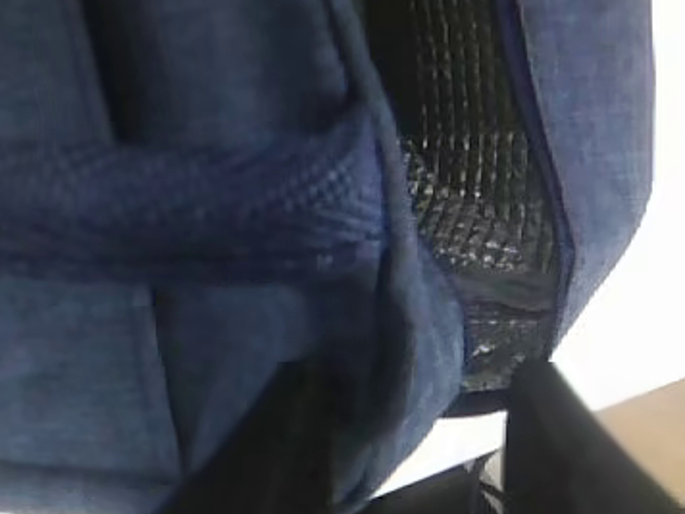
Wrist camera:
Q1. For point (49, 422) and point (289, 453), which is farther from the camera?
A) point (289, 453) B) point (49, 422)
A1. B

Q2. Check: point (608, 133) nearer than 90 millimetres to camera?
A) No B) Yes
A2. A

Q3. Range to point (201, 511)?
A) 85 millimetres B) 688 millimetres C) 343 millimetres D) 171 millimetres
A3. A

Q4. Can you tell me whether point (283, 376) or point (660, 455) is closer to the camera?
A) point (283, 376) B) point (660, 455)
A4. A

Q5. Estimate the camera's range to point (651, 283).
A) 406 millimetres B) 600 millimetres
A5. A

